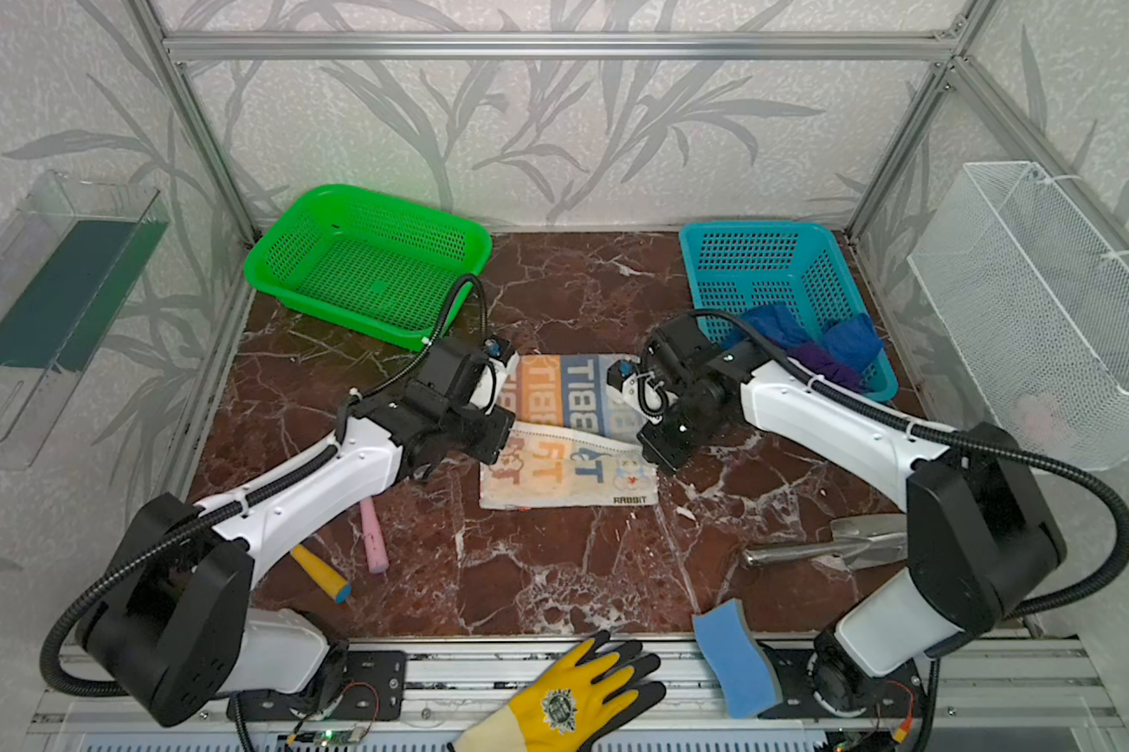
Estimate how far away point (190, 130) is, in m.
1.052
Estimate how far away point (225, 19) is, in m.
0.952
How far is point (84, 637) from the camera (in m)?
0.441
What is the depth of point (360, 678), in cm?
74.9
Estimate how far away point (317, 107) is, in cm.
107.1
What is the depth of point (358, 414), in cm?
61.3
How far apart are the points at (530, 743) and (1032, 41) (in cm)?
108.5
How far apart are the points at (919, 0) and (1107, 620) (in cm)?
84.4
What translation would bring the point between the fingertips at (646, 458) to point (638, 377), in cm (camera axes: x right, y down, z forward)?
-2.3, -12.0, -6.8
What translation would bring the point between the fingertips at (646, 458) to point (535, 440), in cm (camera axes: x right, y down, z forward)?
-15.2, -2.0, 2.0
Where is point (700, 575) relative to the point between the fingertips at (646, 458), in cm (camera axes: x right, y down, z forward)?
6.5, 14.4, -3.6
